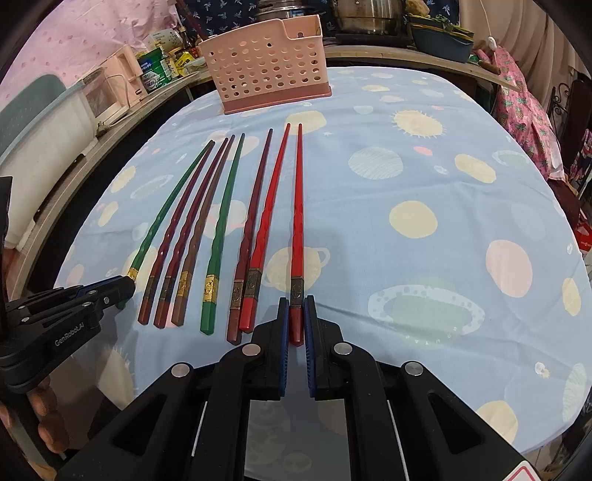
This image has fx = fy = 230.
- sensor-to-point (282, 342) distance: 8.0 centimetres
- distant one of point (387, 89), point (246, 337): Point (387, 89)
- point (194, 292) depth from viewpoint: 14.8 centimetres
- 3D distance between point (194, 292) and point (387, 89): 39.9 centimetres
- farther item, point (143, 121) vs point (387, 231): Point (143, 121)
